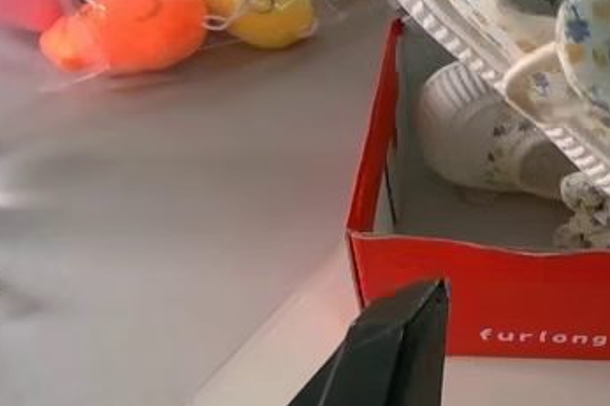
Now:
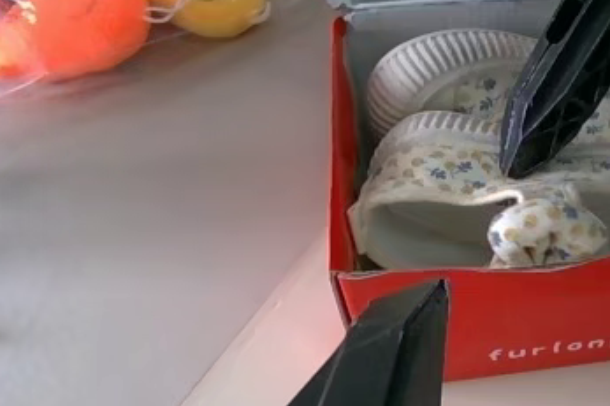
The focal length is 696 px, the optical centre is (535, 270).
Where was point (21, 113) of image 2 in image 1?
[80, 103]
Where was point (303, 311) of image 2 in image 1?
[325, 307]
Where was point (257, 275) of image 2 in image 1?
[285, 269]
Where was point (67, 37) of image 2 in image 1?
[130, 36]
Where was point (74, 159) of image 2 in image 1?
[124, 148]
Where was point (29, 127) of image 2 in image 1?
[85, 116]
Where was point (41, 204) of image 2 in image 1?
[90, 188]
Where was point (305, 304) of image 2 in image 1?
[327, 301]
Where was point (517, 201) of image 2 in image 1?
moved
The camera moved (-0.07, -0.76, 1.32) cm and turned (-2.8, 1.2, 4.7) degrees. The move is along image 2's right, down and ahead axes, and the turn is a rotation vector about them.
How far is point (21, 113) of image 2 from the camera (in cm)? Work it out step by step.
Match in image 1: (80, 103)
Lens distortion: too large to triangulate
Estimated depth ≈ 32.0 cm
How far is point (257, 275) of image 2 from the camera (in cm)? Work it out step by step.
Match in image 1: (285, 269)
Lens distortion: small
With the camera's turn undone = (285, 269) rotated by (2.8, -1.2, -4.7) degrees = (268, 256)
Parallax in y = 256 − 275 = -19 px
Pixels from centre = 256 − 270 = -14 px
Depth = (focal length × move down − pixels from centre × move ahead) ÷ parallax = (696 × (-0.76) − (-14) × 1.32) ÷ (-19) = (-528.96 − (-18.48)) ÷ (-19) = -510.48 ÷ (-19) = 26.9 cm
